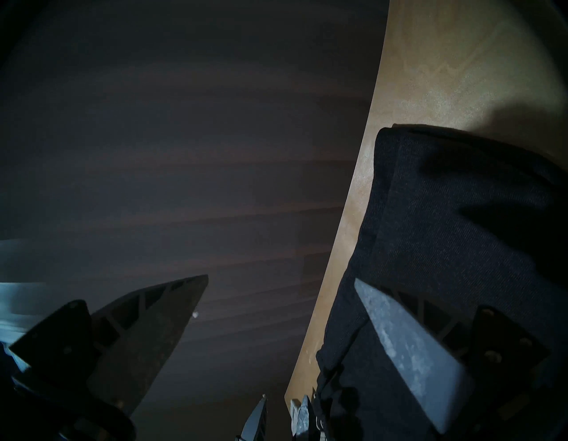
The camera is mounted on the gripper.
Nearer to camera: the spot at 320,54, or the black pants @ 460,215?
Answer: black pants @ 460,215
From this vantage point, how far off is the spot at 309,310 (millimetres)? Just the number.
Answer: 1432
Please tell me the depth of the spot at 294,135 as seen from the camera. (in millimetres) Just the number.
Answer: 744
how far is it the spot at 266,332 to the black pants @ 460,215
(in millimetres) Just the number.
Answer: 1499
